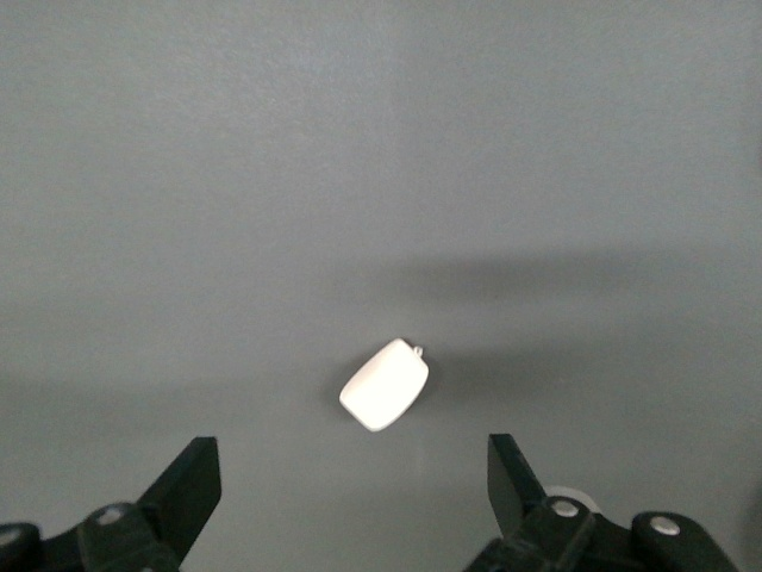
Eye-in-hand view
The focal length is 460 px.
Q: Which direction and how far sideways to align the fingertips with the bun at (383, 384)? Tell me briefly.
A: Should be 1.0 cm to the right.
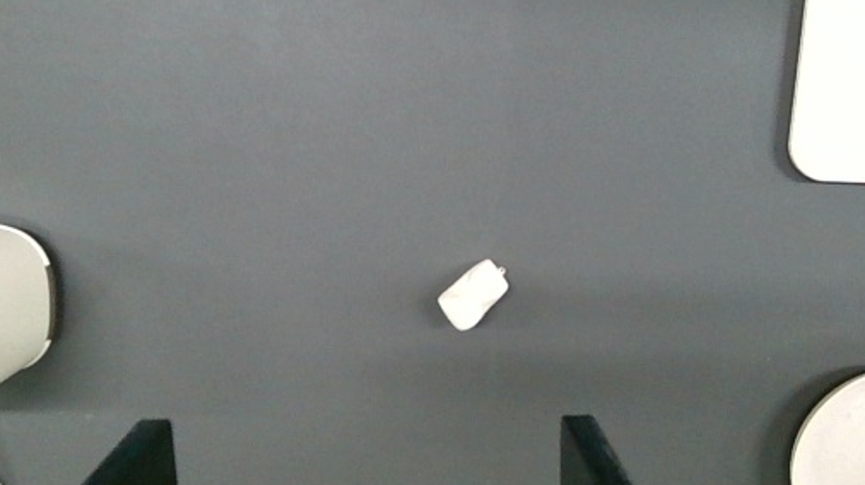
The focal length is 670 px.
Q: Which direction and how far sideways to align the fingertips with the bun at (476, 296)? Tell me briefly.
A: Should be 6.6 cm to the right.
